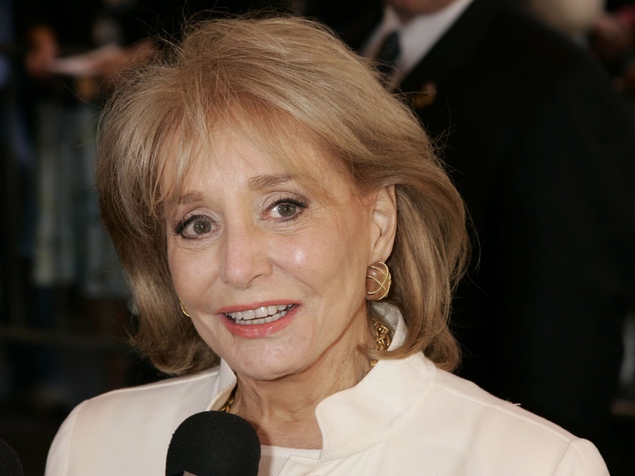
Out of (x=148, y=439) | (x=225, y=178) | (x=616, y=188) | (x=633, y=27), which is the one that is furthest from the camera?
(x=633, y=27)

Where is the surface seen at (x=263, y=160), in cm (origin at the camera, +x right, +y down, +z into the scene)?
(-9, -13, 334)

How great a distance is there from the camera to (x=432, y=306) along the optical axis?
381 centimetres

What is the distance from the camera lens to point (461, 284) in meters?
4.90

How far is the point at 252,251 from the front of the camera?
3.35m

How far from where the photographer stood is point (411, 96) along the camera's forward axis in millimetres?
4927

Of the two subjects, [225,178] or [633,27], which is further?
[633,27]

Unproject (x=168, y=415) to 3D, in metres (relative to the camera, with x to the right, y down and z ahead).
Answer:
(-0.30, 0.36, 4.03)

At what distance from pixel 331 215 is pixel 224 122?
0.80ft

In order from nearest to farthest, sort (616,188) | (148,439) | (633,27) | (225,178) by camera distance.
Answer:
(225,178)
(148,439)
(616,188)
(633,27)

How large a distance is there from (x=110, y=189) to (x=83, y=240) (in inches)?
233

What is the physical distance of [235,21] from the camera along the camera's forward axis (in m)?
3.65

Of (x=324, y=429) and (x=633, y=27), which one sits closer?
(x=324, y=429)

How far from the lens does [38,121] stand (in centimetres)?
989

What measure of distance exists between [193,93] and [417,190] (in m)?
0.52

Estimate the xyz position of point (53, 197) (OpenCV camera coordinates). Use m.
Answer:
(-1.30, -0.20, 9.89)

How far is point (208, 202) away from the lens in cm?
341

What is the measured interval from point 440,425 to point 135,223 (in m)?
0.79

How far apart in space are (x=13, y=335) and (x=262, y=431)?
250 inches

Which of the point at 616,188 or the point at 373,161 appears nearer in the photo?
the point at 373,161

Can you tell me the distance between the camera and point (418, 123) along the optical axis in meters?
3.76

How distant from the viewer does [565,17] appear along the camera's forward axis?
312 inches

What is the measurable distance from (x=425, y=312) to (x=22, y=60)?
641cm
